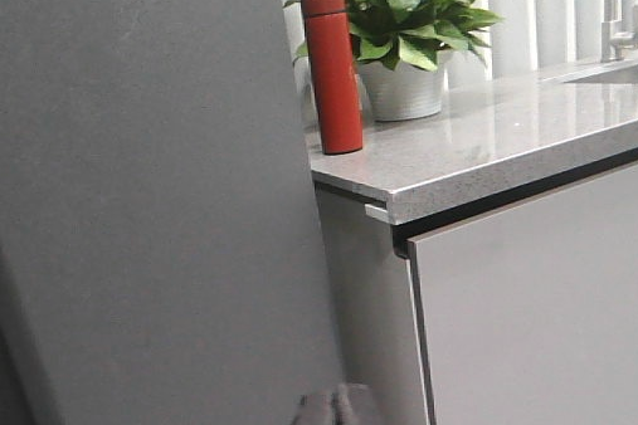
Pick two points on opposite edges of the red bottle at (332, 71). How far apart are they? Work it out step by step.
Physical size ≈ 6.8 cm
Endpoints: (312, 75), (353, 69)
Size in pixels = √((353 - 312)² + (75 - 69)²) = 41 px
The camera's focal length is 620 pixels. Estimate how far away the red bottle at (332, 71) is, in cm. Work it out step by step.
Depth = focal length × physical size / size in pixels = 620 × 6.8 / 41 = 102.8 cm
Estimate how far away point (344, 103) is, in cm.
101.7
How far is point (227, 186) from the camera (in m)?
0.654
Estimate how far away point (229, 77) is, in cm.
62.9
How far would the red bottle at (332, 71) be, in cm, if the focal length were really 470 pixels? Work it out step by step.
Depth = focal length × physical size / size in pixels = 470 × 6.8 / 41 = 78.0 cm
